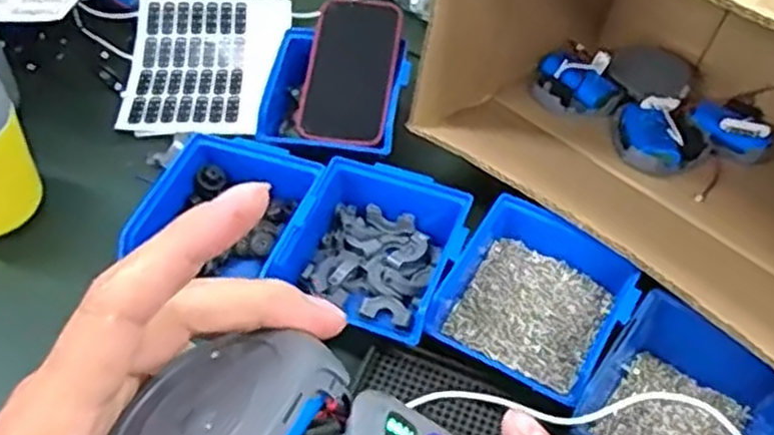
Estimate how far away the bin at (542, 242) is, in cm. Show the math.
Edge pixels: (455, 262), (604, 349)
Real size ≈ 12.4 cm
Apparent size = √((604 - 455)² + (349 - 262)²) = 173 px
Focal length ≈ 770 px
Distance = focal length · real size / apparent size = 770 · 12.4 / 173 = 55.2 cm
